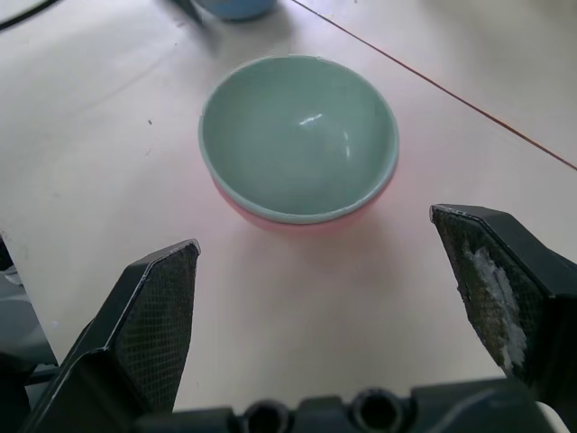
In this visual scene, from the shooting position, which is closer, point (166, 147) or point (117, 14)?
point (166, 147)

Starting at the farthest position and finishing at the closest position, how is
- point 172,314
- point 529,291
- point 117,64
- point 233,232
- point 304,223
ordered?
point 117,64 > point 233,232 > point 304,223 > point 172,314 > point 529,291

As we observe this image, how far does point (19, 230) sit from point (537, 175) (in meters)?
0.39

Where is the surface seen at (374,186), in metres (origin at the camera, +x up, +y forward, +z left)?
(0.017, 0.206, -0.053)

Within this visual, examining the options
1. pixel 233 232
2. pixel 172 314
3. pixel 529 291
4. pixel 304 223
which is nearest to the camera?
pixel 529 291

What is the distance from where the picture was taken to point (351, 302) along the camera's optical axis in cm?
22.8

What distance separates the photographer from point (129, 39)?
350 mm

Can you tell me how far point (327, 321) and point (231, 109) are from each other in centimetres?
14.9

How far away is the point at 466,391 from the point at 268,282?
0.19 meters

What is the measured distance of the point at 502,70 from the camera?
327 millimetres

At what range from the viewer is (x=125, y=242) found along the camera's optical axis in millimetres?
251

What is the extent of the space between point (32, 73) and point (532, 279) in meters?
0.41

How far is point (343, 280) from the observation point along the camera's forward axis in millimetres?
234

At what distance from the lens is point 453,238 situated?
8.8 cm

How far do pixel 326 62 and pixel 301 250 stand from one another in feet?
0.42

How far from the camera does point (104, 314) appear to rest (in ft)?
0.21

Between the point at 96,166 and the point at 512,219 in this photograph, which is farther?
the point at 96,166

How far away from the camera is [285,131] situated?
0.25m

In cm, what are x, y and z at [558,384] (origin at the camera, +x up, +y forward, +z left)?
(-2.9, 6.0, -4.7)

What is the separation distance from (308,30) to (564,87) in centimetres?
24.2

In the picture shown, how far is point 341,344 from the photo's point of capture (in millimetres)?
217

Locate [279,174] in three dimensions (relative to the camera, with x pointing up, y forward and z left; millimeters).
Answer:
(29, 245, 3)

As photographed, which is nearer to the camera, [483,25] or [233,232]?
[233,232]
